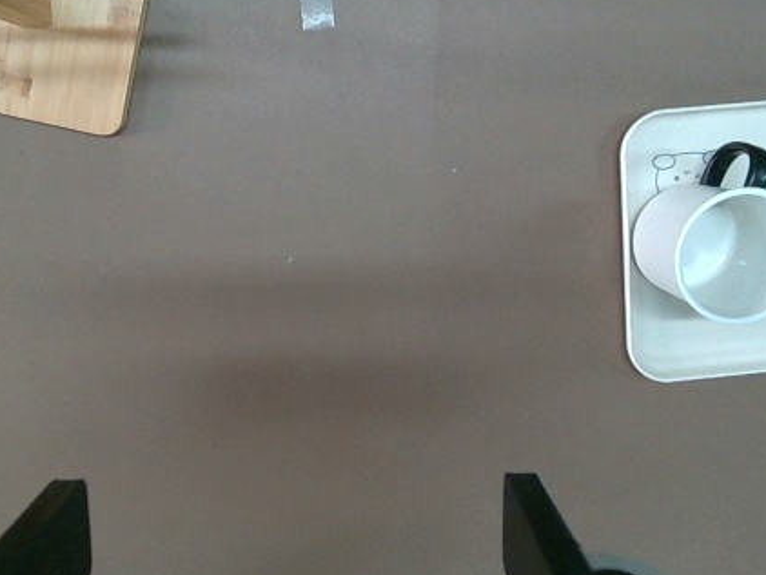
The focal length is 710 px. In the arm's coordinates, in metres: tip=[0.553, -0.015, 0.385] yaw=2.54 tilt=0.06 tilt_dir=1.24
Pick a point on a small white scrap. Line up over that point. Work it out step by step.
Small white scrap: at (316, 9)
Going straight down, the gripper lands at: (323, 232)
Gap right in the picture ≈ 0.000 m
Gap up in the picture ≈ 0.170 m
Picture right, in the arm's axes = (cos(yaw), sin(yaw)) = (cos(2.54), sin(2.54)) = (-0.824, 0.566)
Picture up, in the arm's axes = (-sin(yaw), cos(yaw)) = (-0.566, -0.824)
Move = gap right × picture right + gap up × picture up = 0.000 × (-0.824, 0.566) + 0.170 × (-0.566, -0.824) = (-0.096, -0.140) m
New position = tip + move = (0.553, -0.015) + (-0.096, -0.140) = (0.457, -0.155) m
Length of the move = √((-0.096)² + (-0.140)²) = 0.170 m
Lined up to begin with (within 0.02 m)? 0.170 ≥ 0.02, so no
